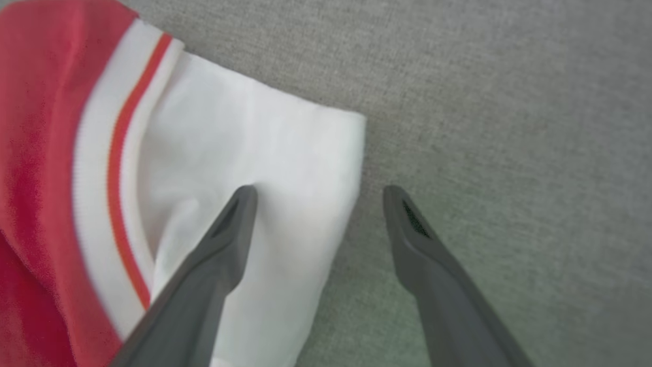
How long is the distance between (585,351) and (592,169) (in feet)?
0.203

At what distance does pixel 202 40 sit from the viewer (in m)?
0.124

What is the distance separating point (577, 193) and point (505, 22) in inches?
2.63

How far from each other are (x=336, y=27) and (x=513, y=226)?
3.79 inches

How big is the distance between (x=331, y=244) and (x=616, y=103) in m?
0.113

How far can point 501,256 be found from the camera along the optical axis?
11.0 cm

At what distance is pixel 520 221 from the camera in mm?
110

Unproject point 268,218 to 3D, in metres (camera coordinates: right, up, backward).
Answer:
(-0.020, -0.012, -0.111)

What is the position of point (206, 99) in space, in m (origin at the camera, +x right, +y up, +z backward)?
(-0.045, 0.031, -0.116)

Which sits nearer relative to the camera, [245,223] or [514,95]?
[245,223]

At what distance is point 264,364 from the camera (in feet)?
0.365

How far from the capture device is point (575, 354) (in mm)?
107

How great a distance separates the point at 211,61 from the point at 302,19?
0.130 ft

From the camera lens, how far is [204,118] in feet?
0.378

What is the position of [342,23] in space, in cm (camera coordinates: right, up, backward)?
(0.6, 6.1, -12.1)

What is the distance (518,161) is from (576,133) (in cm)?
2.3

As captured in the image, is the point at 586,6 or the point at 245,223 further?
the point at 586,6

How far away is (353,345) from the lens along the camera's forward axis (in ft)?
0.367

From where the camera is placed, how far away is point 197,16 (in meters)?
0.126

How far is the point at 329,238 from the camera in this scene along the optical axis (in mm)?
107
